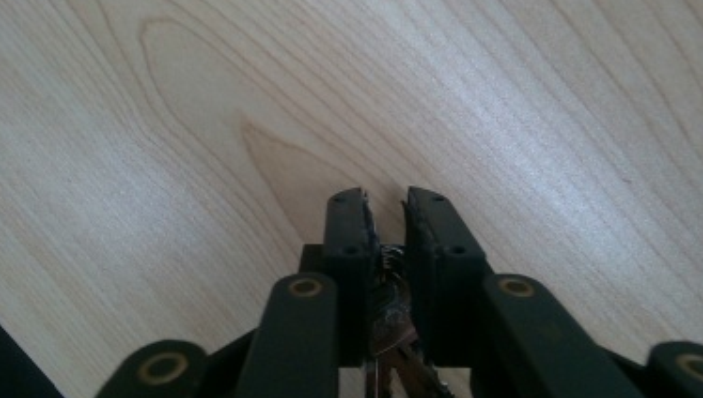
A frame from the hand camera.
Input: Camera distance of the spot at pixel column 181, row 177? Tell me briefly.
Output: About 120 mm from the camera.
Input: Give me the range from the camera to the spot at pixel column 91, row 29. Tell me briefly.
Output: Around 119 mm.
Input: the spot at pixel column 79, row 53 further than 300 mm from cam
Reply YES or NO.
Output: NO.
